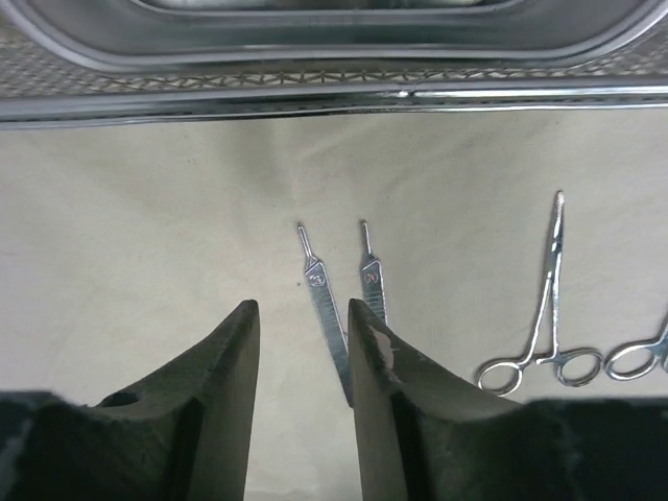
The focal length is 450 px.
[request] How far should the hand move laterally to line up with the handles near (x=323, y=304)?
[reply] Right by 0.4 in.
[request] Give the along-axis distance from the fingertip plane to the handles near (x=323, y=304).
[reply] 1.5 in.
